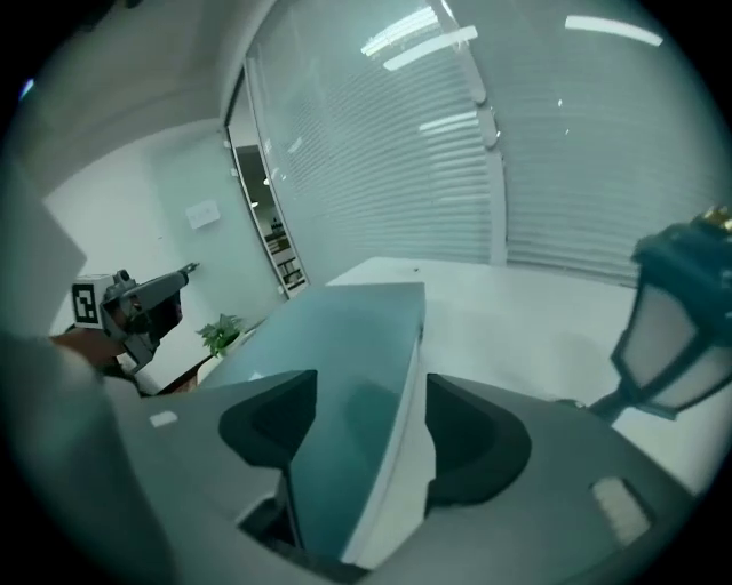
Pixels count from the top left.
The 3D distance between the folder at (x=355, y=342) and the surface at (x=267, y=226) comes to 6808 mm.
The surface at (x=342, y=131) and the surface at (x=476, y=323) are 666 mm apart.
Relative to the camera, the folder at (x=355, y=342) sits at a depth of 173 mm.
